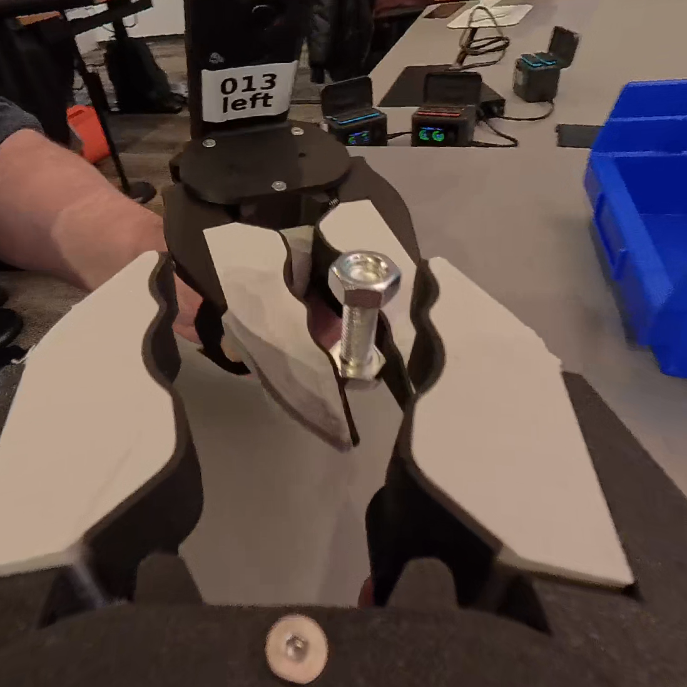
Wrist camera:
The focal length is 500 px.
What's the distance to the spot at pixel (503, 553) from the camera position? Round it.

It's 3 in away.

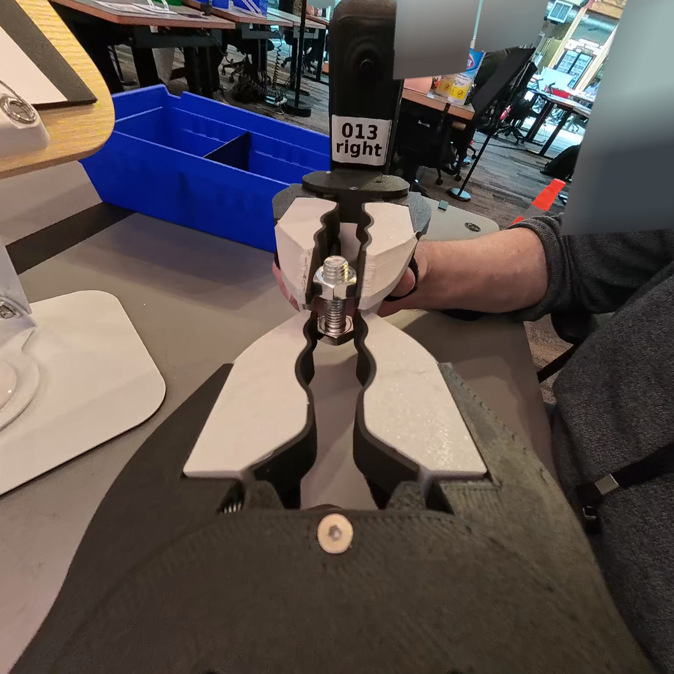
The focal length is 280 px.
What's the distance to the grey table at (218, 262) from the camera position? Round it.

It's 14 in away.

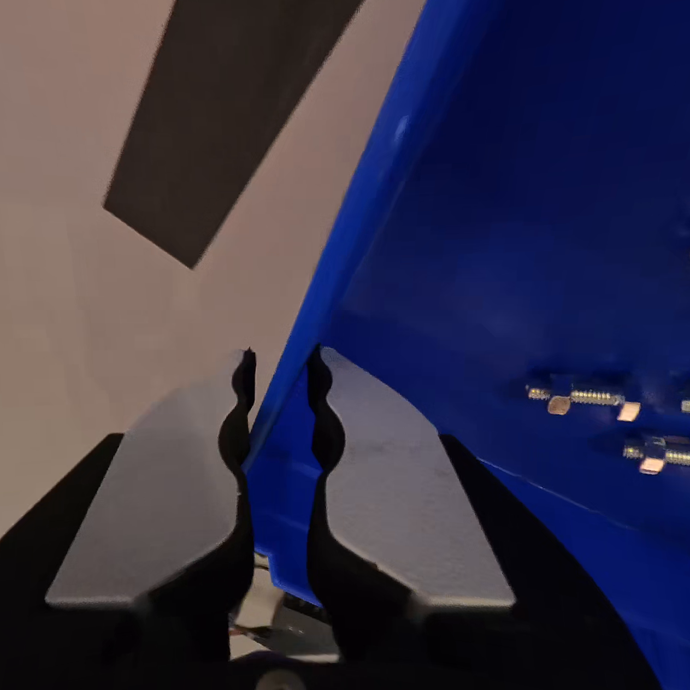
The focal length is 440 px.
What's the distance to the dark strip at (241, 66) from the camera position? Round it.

It's 6 in away.

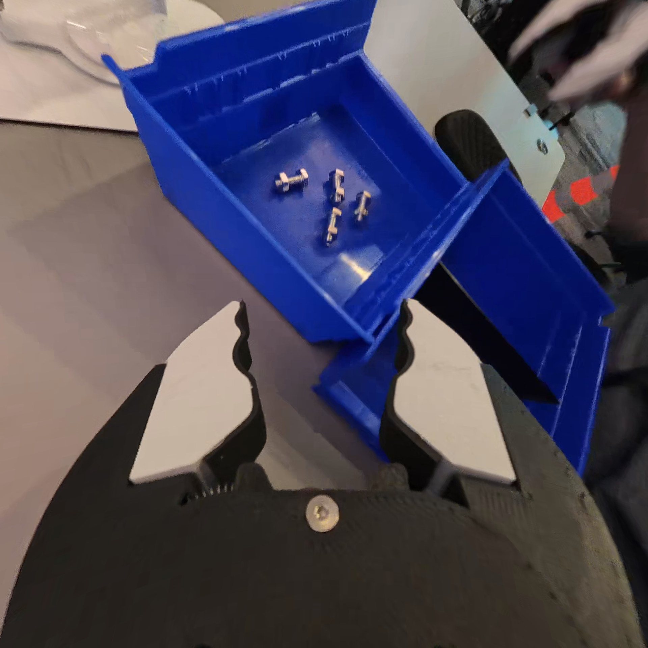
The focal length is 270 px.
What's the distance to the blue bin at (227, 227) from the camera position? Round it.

It's 8 in away.

